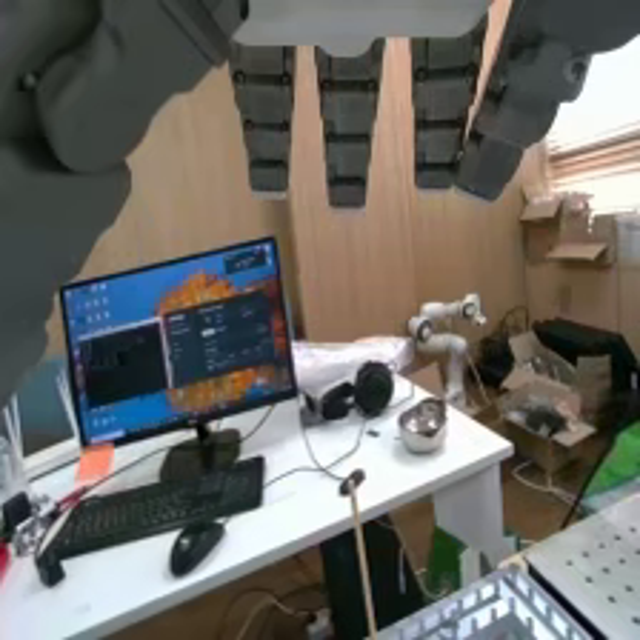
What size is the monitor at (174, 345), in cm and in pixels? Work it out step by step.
Real size ≈ 53.6 cm
Opposite edges: (73, 369), (285, 319)
Size in the image = √((285 − 73)² + (369 − 319)²) = 218 px
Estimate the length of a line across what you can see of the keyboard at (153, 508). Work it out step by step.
Real size ≈ 43.6 cm
Opposite edges: (58, 533), (260, 482)
Size in the image = √((260 − 58)² + (533 − 482)²) = 208 px
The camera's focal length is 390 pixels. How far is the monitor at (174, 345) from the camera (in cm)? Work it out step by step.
Depth = focal length × real size / size in the image = 390 × 53.6 / 218 = 95.9 cm
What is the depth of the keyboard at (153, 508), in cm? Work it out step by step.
Depth = focal length × real size / size in the image = 390 × 43.6 / 208 = 81.8 cm
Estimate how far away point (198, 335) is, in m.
1.007
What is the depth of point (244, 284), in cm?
102.3
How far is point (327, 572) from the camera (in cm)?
103.0
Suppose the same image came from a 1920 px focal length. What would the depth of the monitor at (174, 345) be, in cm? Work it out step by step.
Depth = focal length × real size / size in the image = 1920 × 53.6 / 218 = 472.1 cm
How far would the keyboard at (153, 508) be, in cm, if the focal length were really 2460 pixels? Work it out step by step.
Depth = focal length × real size / size in the image = 2460 × 43.6 / 208 = 515.7 cm
